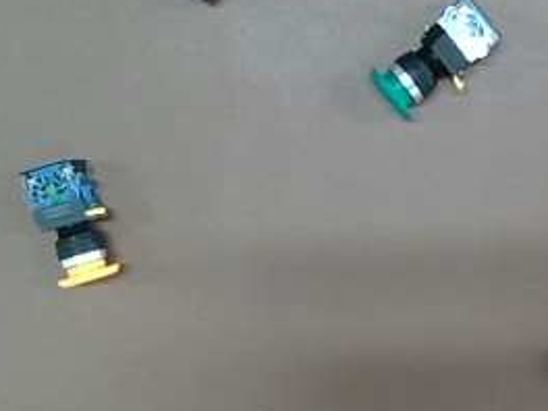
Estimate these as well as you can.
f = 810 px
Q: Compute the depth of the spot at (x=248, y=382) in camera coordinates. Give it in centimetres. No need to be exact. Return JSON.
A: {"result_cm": 56}
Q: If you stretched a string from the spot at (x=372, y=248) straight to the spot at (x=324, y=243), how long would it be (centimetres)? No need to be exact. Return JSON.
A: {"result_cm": 3}
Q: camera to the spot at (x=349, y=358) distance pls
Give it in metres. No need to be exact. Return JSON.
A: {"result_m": 0.54}
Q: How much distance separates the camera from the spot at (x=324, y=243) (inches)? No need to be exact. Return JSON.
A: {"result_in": 21}
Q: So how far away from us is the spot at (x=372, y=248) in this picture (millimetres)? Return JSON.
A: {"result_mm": 531}
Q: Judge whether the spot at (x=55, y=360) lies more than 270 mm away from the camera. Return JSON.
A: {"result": true}
